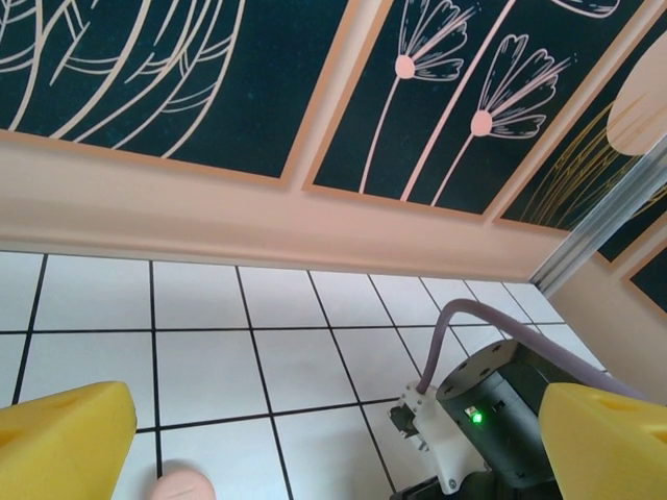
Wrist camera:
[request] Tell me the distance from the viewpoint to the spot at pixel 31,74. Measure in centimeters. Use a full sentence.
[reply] The spot at pixel 31,74 appears at a camera distance of 34.3 centimeters.
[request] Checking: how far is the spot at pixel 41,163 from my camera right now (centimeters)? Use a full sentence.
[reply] The spot at pixel 41,163 appears at a camera distance of 39.3 centimeters.
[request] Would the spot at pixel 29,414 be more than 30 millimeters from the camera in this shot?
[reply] yes
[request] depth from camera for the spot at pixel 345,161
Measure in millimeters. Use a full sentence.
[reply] The distance from the camera to the spot at pixel 345,161 is 506 millimeters.
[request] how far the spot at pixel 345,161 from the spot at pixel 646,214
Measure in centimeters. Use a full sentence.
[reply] The spot at pixel 646,214 lies at a distance from the spot at pixel 345,161 of about 57.5 centimeters.
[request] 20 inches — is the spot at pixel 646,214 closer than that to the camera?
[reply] no
